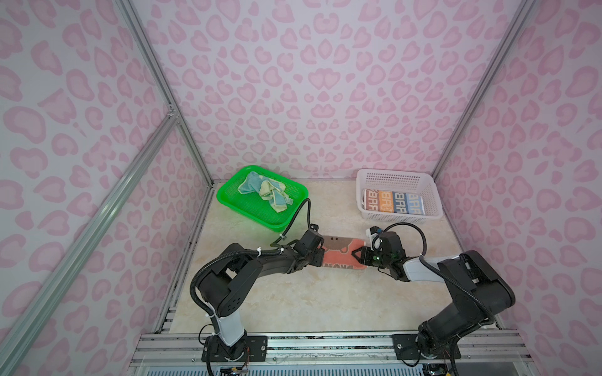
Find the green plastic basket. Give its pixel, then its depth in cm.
(267, 196), 111.8 cm
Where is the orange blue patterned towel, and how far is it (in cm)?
(380, 201), 109.4 cm
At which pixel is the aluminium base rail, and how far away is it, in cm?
(352, 355), 73.8 cm
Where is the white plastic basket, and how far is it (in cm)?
(399, 195), 110.1 cm
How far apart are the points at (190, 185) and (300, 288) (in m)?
0.695
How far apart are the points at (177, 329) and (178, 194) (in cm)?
52.5
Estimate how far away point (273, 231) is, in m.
1.033
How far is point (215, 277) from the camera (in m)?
0.496
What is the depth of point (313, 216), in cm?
109.0
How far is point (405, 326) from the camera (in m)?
0.795
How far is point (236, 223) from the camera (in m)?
1.067
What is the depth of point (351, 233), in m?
1.026
